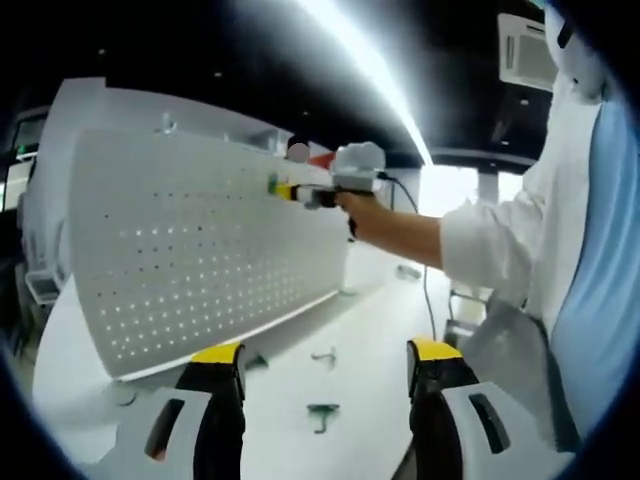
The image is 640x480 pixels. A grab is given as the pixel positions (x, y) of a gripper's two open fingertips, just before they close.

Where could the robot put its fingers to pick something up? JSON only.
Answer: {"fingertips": [[322, 424], [323, 398]]}

